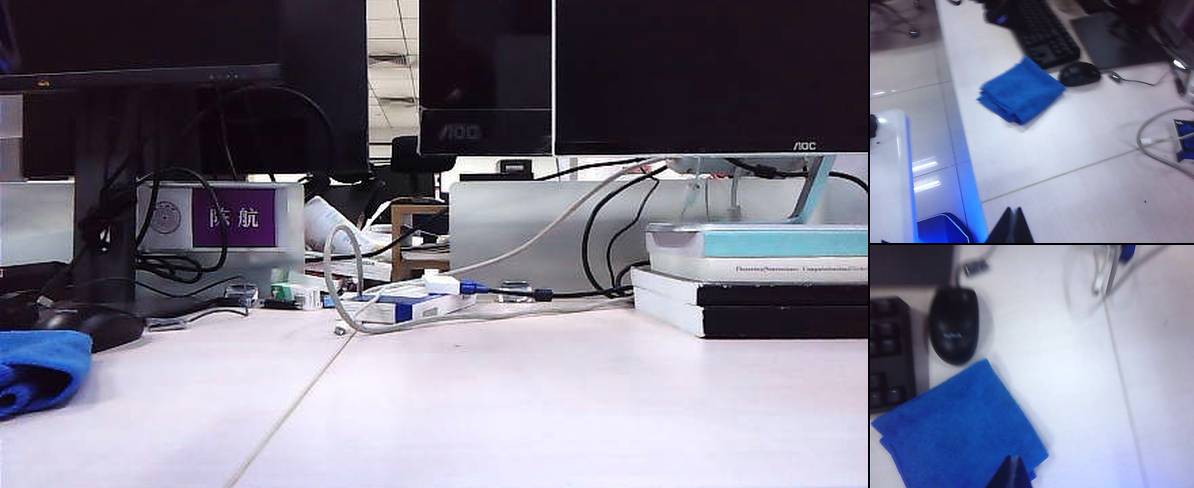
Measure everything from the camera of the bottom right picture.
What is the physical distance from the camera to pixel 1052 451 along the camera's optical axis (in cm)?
29.7

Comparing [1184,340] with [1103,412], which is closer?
[1103,412]

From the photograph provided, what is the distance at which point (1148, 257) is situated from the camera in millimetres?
401

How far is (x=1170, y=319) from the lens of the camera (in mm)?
376

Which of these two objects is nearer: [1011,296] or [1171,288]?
[1011,296]

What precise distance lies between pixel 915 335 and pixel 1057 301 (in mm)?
207

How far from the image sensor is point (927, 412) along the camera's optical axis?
26.8 cm

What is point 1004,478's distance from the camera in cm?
8.2

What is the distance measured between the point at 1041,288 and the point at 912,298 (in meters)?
0.18

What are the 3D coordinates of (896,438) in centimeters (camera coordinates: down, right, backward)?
(8.0, -15.6, -25.7)

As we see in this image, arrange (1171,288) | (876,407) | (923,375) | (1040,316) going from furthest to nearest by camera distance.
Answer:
(1171,288) > (1040,316) > (923,375) > (876,407)

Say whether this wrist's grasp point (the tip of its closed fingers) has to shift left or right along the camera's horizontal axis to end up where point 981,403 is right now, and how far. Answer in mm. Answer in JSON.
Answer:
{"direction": "left", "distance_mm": 58}

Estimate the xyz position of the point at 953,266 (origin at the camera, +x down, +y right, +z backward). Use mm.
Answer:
(-149, -122, -340)

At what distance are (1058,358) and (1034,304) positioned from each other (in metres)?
0.09

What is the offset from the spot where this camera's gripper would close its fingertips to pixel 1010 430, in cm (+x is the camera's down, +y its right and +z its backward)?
(4.0, -2.2, -18.5)

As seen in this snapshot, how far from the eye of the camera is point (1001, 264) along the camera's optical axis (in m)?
0.35

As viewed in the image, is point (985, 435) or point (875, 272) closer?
point (985, 435)

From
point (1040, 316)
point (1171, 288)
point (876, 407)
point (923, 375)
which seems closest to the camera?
point (876, 407)

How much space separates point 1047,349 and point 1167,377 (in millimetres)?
188

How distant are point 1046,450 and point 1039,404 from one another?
0.06 metres

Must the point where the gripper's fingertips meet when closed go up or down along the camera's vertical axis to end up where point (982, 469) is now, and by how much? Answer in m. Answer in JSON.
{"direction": "down", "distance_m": 0.081}

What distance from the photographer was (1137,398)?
13.09 inches

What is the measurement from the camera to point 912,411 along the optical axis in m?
0.26

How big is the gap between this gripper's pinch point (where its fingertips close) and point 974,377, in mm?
205

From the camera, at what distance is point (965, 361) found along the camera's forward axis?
0.29 meters

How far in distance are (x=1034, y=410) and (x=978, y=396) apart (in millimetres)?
76

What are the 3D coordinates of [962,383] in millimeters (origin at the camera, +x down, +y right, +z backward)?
(20, -91, -282)
